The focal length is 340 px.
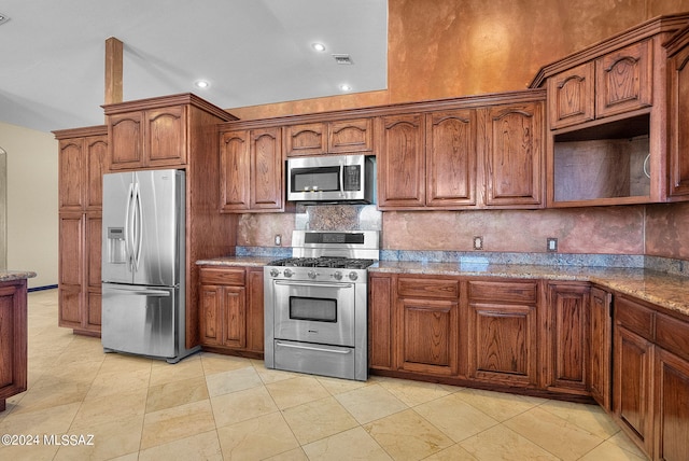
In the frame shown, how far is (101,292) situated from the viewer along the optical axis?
3.69 m

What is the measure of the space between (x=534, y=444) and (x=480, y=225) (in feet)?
5.77

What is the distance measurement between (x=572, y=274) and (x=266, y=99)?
4717 mm

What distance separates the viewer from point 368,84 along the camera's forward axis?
491 centimetres

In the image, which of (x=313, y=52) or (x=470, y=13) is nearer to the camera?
(x=470, y=13)

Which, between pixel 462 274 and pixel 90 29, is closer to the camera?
pixel 462 274

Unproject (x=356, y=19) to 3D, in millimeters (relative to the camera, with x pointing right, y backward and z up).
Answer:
(134, -3713, 2281)

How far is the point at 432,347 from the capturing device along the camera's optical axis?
2.67 m

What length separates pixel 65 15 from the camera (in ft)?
11.7

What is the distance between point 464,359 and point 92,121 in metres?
7.24

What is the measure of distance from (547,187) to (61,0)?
15.8 ft

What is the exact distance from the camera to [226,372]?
296 cm

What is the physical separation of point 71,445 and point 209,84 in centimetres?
452

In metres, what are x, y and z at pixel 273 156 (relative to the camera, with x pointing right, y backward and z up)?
(-0.72, -3.48, 0.75)

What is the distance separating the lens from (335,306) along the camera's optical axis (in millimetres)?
2867

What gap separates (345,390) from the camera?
262cm

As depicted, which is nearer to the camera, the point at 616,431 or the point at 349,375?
the point at 616,431

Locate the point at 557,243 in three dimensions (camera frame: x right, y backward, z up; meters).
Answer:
(1.85, -2.97, -0.12)

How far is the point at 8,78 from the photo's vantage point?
462cm

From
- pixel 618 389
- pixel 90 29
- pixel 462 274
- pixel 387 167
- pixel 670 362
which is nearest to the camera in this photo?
pixel 670 362

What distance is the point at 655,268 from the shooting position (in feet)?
8.60

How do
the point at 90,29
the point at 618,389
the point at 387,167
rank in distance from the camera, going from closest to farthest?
the point at 618,389 → the point at 387,167 → the point at 90,29

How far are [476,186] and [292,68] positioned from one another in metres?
3.08
